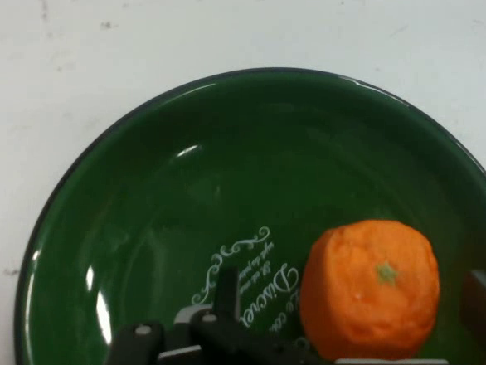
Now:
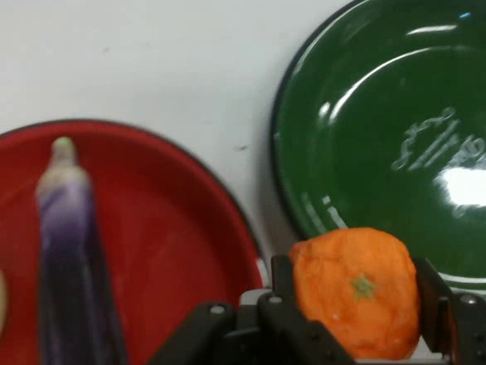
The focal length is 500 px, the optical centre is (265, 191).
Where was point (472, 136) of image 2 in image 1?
[285, 266]
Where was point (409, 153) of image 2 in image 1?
[213, 283]
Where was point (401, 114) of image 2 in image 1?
[209, 233]
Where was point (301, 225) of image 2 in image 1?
out of view
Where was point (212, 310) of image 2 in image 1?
on the gripper
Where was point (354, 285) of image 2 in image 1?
moved
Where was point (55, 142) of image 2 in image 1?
out of view
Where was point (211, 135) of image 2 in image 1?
out of view
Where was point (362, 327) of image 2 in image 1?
moved
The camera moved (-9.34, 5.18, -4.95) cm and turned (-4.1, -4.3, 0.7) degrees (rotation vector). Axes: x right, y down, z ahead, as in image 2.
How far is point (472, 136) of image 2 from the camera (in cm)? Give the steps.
Match in image 1: (285, 266)
Lens distortion: small
Corrected for the turn = (285, 266) rotated by (4.1, 4.3, -0.7) degrees = (323, 230)
Parallax in x = 323 − 472 = -149 px
Pixels from centre = 323 − 265 = 58 px
Depth = (focal length × move right − pixels from centre × move ahead) / parallax = (500 × (-9.34) − 58 × (-4.95)) / (-149) = (-4670 − (-287.1)) / (-149) = -4382.9 / (-149) = 29.4 cm
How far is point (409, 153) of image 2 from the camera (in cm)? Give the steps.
Match in image 1: (213, 283)
Lens distortion: small
Corrected for the turn = (213, 283) rotated by (4.1, 4.3, -0.7) degrees = (252, 246)
Parallax in x = 252 − 409 = -157 px
Pixels from centre = 252 − 265 = -13 px
Depth = (focal length × move right − pixels from centre × move ahead) / parallax = (500 × (-9.34) − (-13) × (-4.95)) / (-157) = (-4670 − 64.35) / (-157) = -4734.35 / (-157) = 30.2 cm
